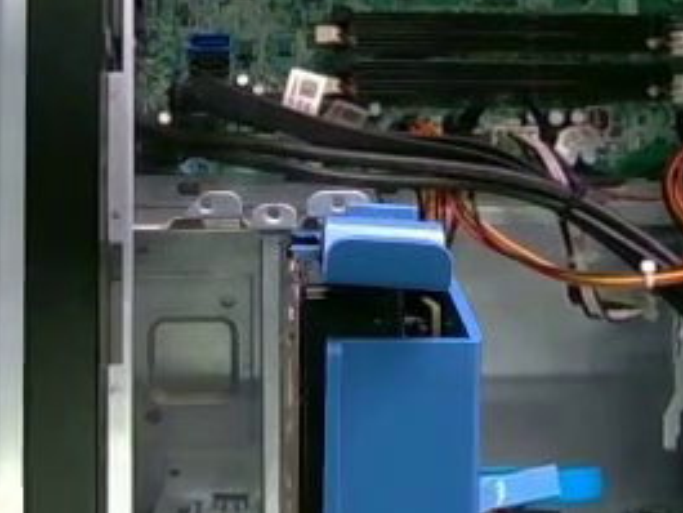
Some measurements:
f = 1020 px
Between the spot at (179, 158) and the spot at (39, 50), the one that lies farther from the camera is the spot at (179, 158).
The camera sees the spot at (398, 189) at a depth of 36cm.
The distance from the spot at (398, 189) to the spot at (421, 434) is 24cm.
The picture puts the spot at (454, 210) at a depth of 37cm.
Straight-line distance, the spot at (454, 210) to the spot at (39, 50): 17cm.
